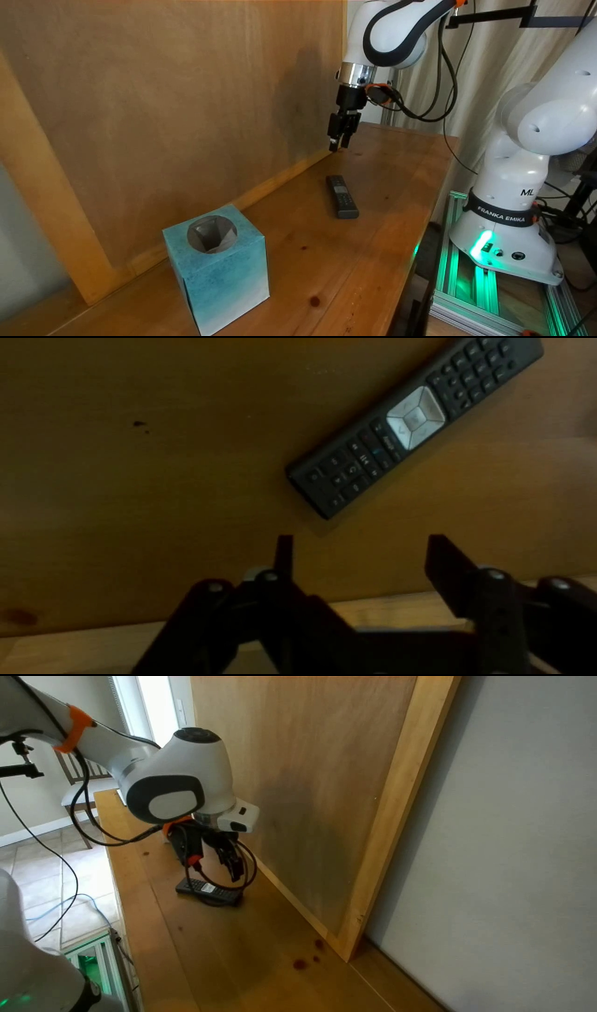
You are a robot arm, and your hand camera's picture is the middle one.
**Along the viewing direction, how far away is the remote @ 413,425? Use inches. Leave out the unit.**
9.3

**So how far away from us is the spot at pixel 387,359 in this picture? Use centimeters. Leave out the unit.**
24.0

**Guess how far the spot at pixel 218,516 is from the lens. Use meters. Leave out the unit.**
0.272

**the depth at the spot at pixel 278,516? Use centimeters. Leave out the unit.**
28.0

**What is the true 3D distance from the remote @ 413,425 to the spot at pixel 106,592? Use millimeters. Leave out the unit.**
278

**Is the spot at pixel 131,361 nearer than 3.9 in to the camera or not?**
nope

